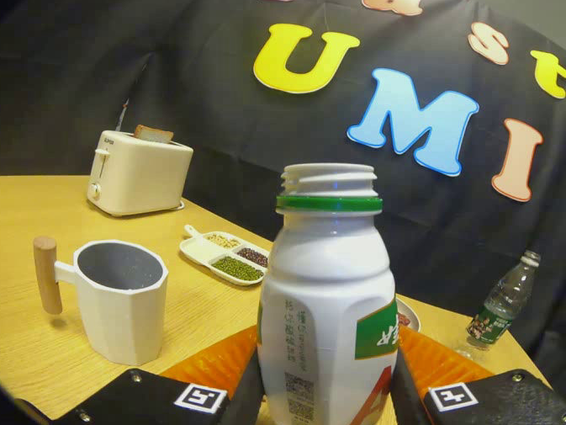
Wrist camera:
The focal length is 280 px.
So which is further, the uncapped white bottle at (326, 323) or the white cup at (122, 306)? The white cup
Let me know the depth of the divided bean tray at (228, 253). Give it in centimeters. 45 cm
Say the depth of the point at (143, 52). Give it in centimeters. 84 cm
Would the point at (460, 376) be more than 4.1 cm from the camera in this shot? Return a boolean. True
How far is the point at (244, 104) from me, looking through this camera, in centimeters? 79 cm
Please report the distance between the lens and the point at (547, 262). Give it in centimeters. 52 cm
